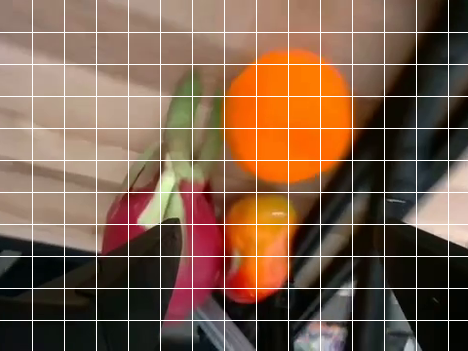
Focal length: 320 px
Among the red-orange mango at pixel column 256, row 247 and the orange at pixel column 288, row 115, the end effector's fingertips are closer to the orange.
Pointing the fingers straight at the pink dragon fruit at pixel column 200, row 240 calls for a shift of 0.05m to the left and 0.06m down.
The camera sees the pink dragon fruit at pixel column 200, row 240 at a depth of 0.22m.
